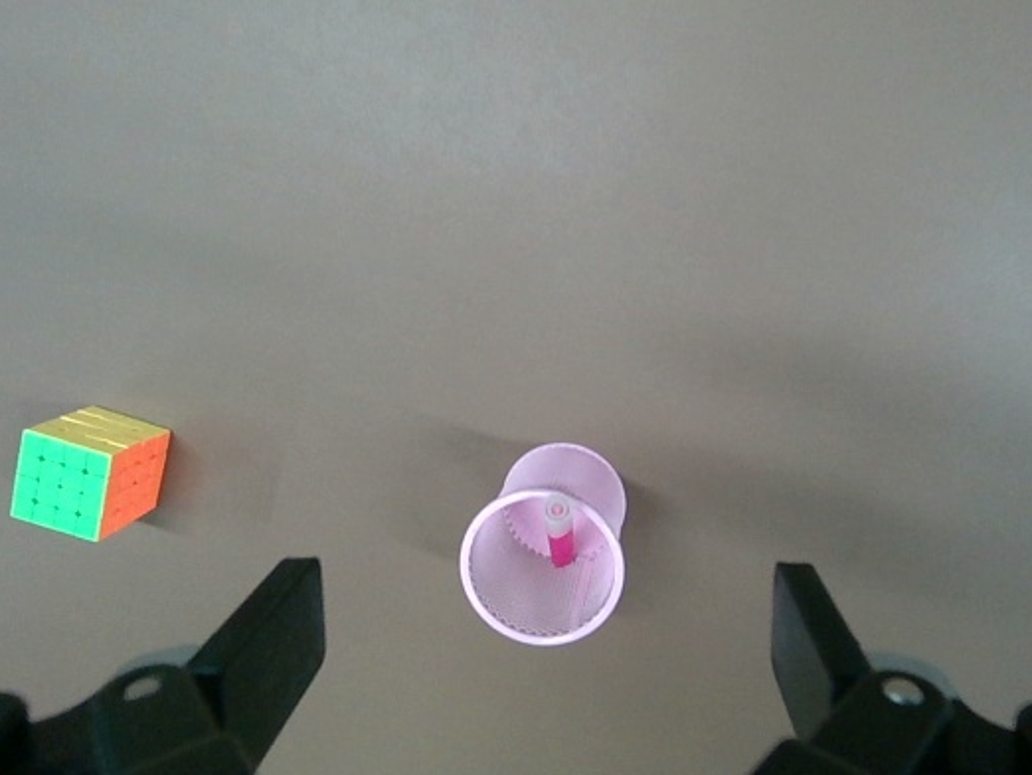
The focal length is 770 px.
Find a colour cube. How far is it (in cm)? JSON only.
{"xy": [91, 473], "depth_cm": 47.2}
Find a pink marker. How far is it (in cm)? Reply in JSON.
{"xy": [558, 536], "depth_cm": 41.7}
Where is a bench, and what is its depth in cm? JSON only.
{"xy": [592, 72], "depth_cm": 47.0}
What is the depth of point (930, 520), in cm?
49.2
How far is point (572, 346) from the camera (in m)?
0.49
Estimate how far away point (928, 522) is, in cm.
49.2
